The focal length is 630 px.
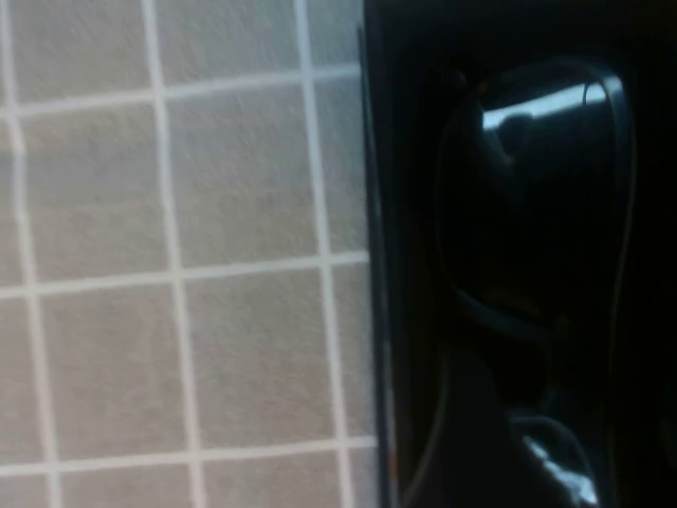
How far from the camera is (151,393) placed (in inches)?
6.78

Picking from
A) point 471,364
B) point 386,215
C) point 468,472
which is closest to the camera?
point 468,472

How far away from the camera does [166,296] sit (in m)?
0.171

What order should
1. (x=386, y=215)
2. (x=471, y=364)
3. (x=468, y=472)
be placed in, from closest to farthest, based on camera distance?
(x=468, y=472) → (x=471, y=364) → (x=386, y=215)

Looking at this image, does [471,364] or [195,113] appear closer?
[471,364]

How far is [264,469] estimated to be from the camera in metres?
0.171

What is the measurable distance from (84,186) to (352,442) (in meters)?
0.099

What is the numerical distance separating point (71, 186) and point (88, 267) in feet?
0.073

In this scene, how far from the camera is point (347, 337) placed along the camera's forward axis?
0.168 metres

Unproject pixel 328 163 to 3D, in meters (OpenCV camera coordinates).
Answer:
(0.000, -0.026, 0.167)

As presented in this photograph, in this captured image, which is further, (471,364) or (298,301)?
(298,301)

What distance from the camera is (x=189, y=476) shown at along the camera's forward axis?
0.172 metres

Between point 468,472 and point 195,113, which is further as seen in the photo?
point 195,113

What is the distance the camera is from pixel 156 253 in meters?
0.171

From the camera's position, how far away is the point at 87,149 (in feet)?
0.564

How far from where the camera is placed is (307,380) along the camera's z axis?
0.555 ft

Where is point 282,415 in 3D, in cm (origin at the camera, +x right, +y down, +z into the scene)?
(-1.2, 4.1, 17.0)

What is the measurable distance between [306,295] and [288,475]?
48 mm

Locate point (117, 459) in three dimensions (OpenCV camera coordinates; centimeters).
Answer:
(-5.7, 5.4, 17.3)

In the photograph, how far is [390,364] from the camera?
16.2 centimetres

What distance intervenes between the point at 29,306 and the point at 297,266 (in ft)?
0.243

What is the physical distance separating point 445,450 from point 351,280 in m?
0.093

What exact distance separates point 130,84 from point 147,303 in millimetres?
59
